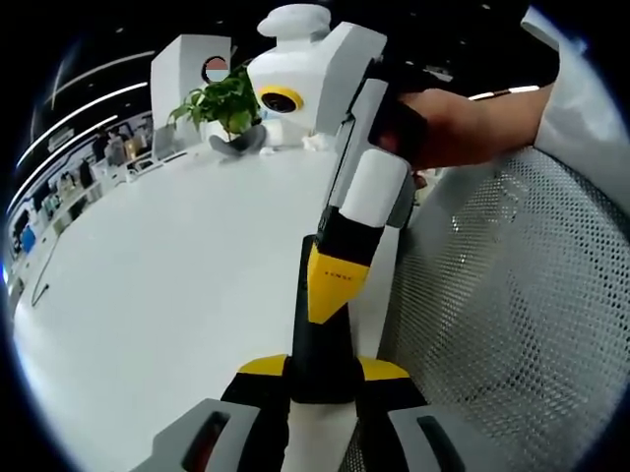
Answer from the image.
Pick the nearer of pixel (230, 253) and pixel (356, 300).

Pixel (356, 300)

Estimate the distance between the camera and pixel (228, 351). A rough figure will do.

124mm

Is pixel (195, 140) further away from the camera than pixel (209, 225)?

Yes

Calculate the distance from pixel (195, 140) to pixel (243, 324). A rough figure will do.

3013mm

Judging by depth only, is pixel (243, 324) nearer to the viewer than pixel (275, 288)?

Yes

